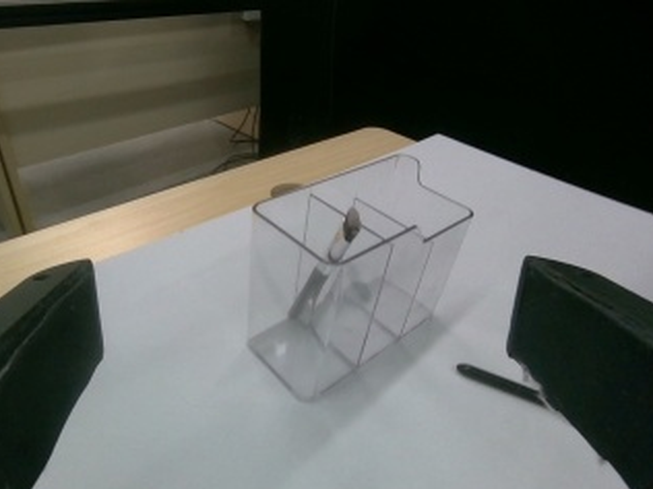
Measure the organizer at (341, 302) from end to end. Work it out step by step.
Real size: about 14.6 cm
Opposite edges: (248, 326), (440, 194)
Apparent size = sqrt((440 - 248)^2 + (326 - 194)^2) = 233 px
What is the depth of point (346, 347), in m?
0.244
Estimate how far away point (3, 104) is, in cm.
121.1
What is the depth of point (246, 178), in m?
0.509
